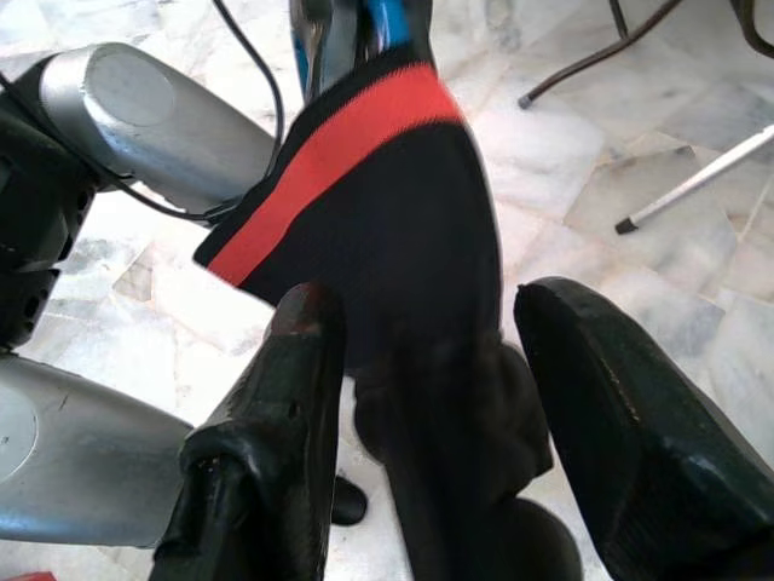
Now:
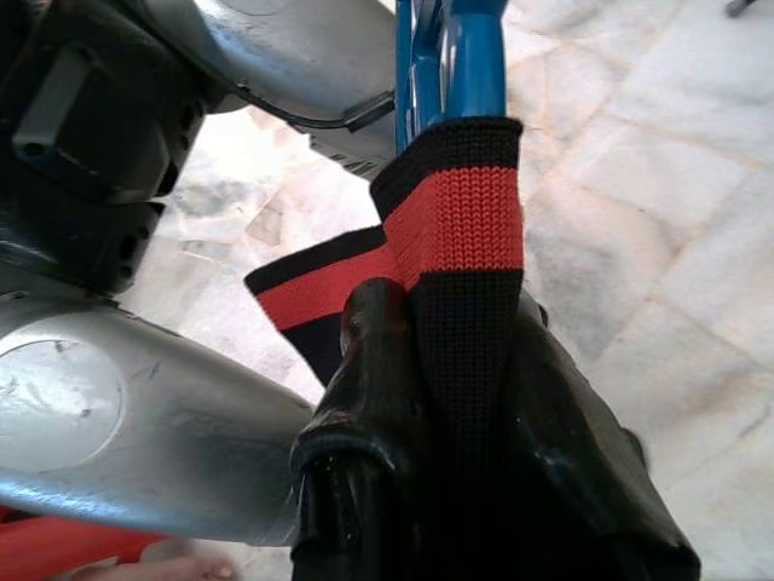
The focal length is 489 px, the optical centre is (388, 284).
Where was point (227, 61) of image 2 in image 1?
[118, 159]
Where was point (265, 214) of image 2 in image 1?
[134, 271]
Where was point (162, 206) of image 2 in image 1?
[58, 271]
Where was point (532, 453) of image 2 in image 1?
on the gripper
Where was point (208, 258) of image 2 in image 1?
[71, 317]
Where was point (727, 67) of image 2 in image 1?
[524, 145]
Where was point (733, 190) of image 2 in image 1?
[536, 239]
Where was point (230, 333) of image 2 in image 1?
hidden
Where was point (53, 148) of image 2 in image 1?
out of view
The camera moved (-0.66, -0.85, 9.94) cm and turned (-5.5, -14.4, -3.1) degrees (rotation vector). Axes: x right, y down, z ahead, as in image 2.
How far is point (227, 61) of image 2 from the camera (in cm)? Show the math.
Match in image 1: (118, 159)
Lens distortion: small
With the camera's turn undone = (118, 159) rotated by (5.5, 14.4, 3.1) degrees = (264, 112)
Disparity in y = 112 - 61 = 51 px
Pixels from centre = 112 - 284 = -172 px
Depth = (focal length * move down - pixels from centre * move ahead) / disparity = (489 * (-0.85) - (-172) * 9.94) / 51 = (-415.65 - (-1709.68)) / 51 = 1294.03 / 51 = 25.4 cm
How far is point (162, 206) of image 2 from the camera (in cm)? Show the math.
Match in image 1: (58, 271)
Lens distortion: small
With the camera's turn undone = (58, 271) rotated by (5.5, 14.4, 3.1) degrees = (214, 215)
Disparity in x = 214 - 162 = 52 px
Pixels from centre = 214 - 388 = -174 px
Depth = (focal length * move right - pixels from centre * move ahead) / disparity = (489 * (-0.66) - (-174) * 9.94) / 52 = (-322.74 - (-1729.56)) / 52 = 1406.82 / 52 = 27.1 cm
